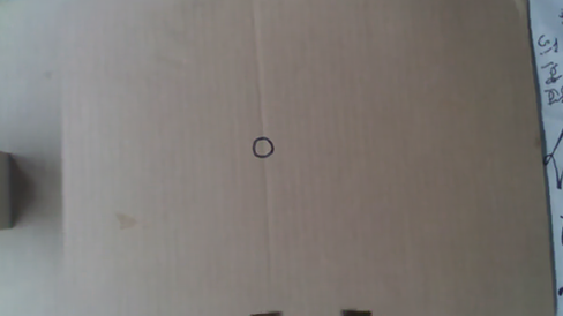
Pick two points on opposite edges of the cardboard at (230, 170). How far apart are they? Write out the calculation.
Actual span ≈ 40.6 cm
Opposite edges: (35, 182), (541, 151)
Span in pixels = √((541 − 35)² + (182 − 151)²) = 507 px
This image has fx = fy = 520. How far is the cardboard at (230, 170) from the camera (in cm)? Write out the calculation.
Distance from the camera = focal length × actual span ÷ span in pixels = 520 × 40.6 ÷ 507 = 41.6 cm
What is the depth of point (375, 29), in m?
0.431
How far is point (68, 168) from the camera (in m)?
0.412
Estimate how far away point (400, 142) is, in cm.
42.5
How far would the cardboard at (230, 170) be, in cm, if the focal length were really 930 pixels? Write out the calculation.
Distance from the camera = focal length × actual span ÷ span in pixels = 930 × 40.6 ÷ 507 = 74.5 cm
